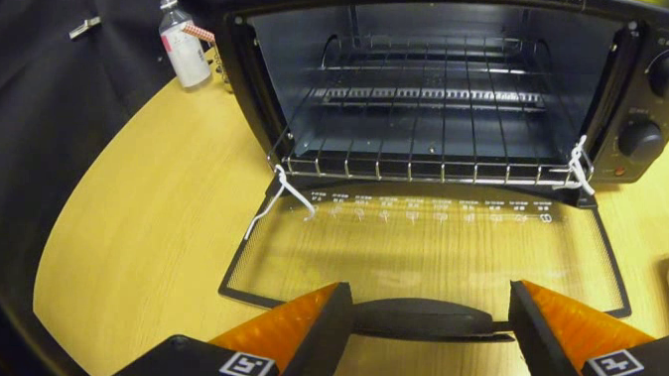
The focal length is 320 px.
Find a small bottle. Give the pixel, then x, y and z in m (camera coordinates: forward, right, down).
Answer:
(185, 50), at (0.430, -0.253, -0.229)

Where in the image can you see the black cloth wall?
(84, 38)

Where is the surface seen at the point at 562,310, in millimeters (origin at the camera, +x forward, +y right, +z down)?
(94, 82, 58)

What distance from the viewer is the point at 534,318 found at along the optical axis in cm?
9.5

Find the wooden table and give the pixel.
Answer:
(153, 235)

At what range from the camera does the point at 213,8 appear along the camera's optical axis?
0.165 metres

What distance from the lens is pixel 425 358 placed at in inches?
6.93

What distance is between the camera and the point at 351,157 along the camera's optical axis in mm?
243

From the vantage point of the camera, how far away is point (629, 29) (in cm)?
9.9

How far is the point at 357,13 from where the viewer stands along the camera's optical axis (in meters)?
0.357

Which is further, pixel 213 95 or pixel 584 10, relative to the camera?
pixel 213 95

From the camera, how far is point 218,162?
346 millimetres

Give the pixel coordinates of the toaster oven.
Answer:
(471,76)

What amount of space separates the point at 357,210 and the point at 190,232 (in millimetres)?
166

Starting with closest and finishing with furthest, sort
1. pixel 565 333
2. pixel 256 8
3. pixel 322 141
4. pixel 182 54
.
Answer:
pixel 565 333 < pixel 256 8 < pixel 322 141 < pixel 182 54

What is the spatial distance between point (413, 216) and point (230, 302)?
16.7 centimetres

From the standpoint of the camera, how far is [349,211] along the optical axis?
26.3 cm

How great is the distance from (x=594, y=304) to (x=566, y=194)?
0.321 feet

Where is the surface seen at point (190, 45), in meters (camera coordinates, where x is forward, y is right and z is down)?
(0.430, -0.246, -0.238)

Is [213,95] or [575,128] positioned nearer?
[575,128]

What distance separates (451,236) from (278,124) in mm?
163

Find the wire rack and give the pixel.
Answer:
(422, 135)
